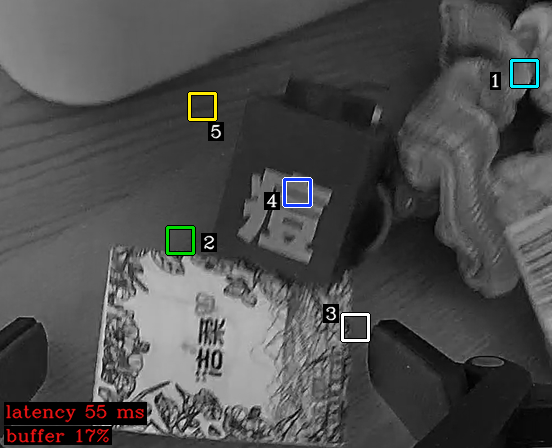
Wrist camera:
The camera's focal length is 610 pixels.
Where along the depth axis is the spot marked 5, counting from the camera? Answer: Its depth is about 18.4cm.
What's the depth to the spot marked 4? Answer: It's about 14.8cm away.
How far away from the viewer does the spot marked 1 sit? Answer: Looks like 18.2cm.
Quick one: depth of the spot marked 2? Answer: Its depth is about 17.2cm.
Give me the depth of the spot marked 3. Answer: Somewhere near 17.3cm.
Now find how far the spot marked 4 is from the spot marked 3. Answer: approx 4.9cm
